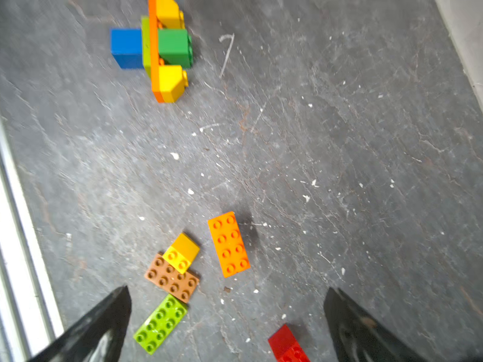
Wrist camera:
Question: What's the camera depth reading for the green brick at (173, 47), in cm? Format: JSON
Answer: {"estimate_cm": 26.1}

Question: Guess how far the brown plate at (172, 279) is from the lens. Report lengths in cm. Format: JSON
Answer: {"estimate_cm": 25.9}

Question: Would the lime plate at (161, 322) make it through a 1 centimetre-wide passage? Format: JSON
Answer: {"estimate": false}

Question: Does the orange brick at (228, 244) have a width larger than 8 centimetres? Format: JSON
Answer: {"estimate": false}

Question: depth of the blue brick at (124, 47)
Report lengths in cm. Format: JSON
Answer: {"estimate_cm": 25.6}

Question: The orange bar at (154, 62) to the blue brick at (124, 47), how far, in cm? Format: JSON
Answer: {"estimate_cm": 4.1}

